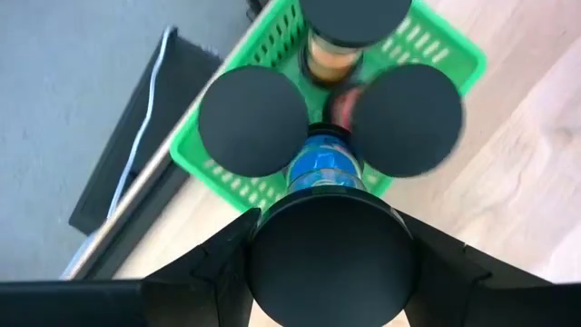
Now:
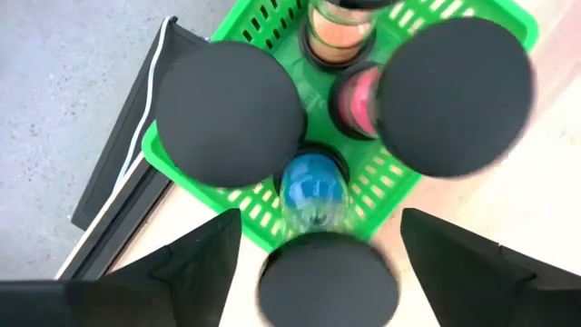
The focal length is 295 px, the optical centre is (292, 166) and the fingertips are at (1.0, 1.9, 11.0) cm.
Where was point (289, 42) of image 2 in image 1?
[289, 61]
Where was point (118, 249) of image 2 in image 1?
[132, 245]
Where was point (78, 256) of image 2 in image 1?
[93, 254]
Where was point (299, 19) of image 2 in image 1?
[298, 43]
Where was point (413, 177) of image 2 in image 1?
[388, 179]
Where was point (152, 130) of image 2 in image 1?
[182, 133]
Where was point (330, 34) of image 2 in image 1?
[325, 59]
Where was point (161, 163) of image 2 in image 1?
[185, 164]
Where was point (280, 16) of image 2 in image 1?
[284, 42]
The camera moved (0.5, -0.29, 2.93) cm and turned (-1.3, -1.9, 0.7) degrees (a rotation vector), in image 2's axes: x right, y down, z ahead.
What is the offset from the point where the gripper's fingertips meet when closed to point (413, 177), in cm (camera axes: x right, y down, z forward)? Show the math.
In image 1: (388, 179)
Lens distortion: small
Without the rotation = (388, 179) rotated by (1.3, 1.9, -0.7) degrees = (399, 171)
Parallax in x = 399 - 413 = -14 px
Pixels from centre = 399 - 292 = 107 px
Depth = (focal length * move right - pixels from centre * move ahead) / parallax = (295 * 0.5 - 107 * 2.93) / (-14) = (147.5 - 313.51) / (-14) = -166.01 / (-14) = 11.9 cm
Right of the camera = (x - centre x) * depth / focal length = (413 - 292) * 11.9 / 295 = 4.9 cm
Down from the camera = (y - centre y) * depth / focal length = (177 - 166) * 11.9 / 295 = 0.4 cm
Offset = (right, down, depth) - fingertips = (4.9, 0.4, 11.9) - (1.0, 1.9, 11.0) = (3.9, -1.5, 0.9) cm
Is that point where the fingertips would close? maybe
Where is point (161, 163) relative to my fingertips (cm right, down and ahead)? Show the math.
In image 1: (185, 164)
Lens distortion: small
Without the rotation = (185, 164) rotated by (1.3, 1.9, -0.7) degrees = (196, 159)
Parallax in x = 196 - 161 = 35 px
Pixels from centre = 196 - 292 = -96 px
Depth = (focal length * move right - pixels from centre * move ahead) / parallax = (295 * 0.5 - (-96) * 2.93) / 35 = (147.5 - (-281.28)) / 35 = 428.78 / 35 = 12.3 cm
Right of the camera = (x - centre x) * depth / focal length = (161 - 292) * 12.3 / 295 = -5.5 cm
Down from the camera = (y - centre y) * depth / focal length = (163 - 166) * 12.3 / 295 = -0.1 cm
Offset = (right, down, depth) - fingertips = (-5.5, -0.1, 12.3) - (1.0, 1.9, 11.0) = (-6.5, -2.0, 1.3) cm
Is that point where the fingertips would close? no
